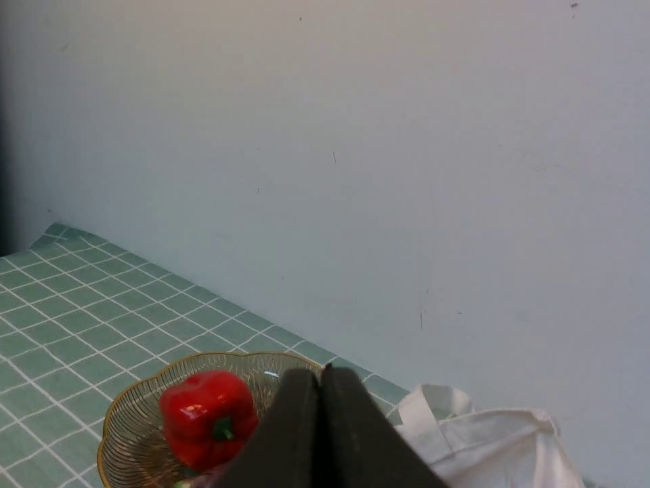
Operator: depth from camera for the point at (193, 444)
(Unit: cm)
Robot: 42.4 cm
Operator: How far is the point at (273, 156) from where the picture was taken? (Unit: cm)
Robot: 67.2 cm
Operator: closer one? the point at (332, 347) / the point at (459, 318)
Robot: the point at (459, 318)
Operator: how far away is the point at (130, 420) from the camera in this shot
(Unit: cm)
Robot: 46.1 cm
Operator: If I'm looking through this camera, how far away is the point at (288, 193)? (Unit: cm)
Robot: 67.5 cm
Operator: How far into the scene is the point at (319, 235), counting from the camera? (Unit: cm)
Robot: 66.8 cm
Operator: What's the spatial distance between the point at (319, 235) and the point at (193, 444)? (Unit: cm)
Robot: 29.9 cm
